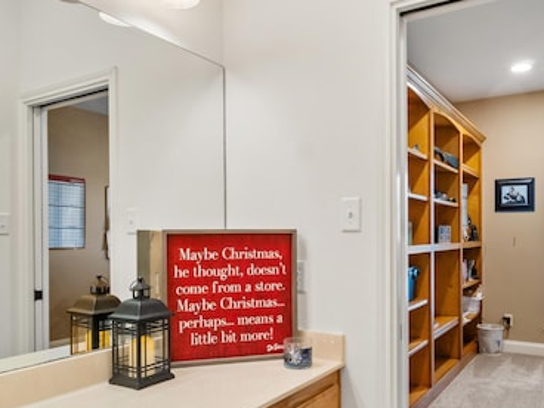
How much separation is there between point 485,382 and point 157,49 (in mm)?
3520

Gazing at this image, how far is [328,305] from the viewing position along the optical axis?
172 cm

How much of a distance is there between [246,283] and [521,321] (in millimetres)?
3927

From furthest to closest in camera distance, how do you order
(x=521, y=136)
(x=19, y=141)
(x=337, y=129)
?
1. (x=521, y=136)
2. (x=337, y=129)
3. (x=19, y=141)

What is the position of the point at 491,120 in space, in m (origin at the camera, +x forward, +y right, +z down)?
(4.79, 2.33, -0.88)

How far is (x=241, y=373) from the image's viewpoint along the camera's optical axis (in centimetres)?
158

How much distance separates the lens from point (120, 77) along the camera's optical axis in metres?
1.74

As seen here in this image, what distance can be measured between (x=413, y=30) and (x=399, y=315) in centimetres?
232

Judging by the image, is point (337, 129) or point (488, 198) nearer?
point (337, 129)

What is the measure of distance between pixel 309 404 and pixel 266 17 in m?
1.48

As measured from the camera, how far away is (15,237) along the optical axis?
1.44m

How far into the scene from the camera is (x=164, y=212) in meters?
1.86

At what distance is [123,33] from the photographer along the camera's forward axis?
1.72 m

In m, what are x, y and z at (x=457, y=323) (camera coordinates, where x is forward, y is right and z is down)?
(3.93, 1.65, 1.06)

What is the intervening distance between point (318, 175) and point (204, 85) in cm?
64

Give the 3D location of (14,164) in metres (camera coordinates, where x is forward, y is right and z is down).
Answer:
(1.44, -0.73, -0.11)

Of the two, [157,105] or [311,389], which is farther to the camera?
[157,105]

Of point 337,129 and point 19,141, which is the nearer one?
point 19,141

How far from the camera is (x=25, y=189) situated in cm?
146

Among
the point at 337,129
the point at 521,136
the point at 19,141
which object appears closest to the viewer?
the point at 19,141

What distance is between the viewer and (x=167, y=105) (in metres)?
1.92

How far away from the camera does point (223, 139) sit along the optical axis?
6.65 feet

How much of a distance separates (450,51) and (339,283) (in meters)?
2.67
